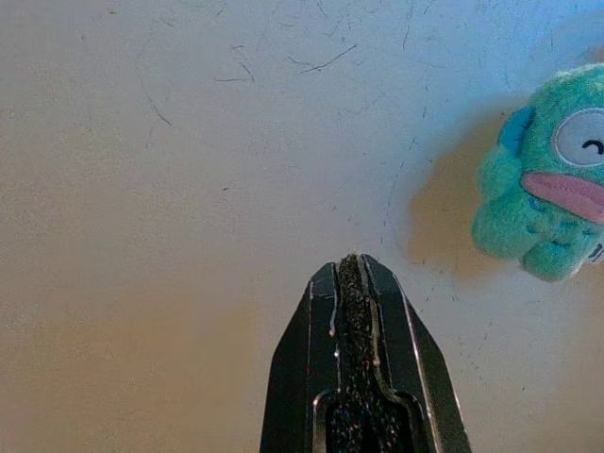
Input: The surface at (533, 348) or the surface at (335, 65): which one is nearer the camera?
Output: surface at (335, 65)
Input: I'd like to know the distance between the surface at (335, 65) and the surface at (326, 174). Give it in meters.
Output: 0.054
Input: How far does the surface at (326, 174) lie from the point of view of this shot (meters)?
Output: 0.205
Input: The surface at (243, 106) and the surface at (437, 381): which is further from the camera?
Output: surface at (243, 106)
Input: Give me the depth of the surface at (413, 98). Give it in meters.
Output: 0.186
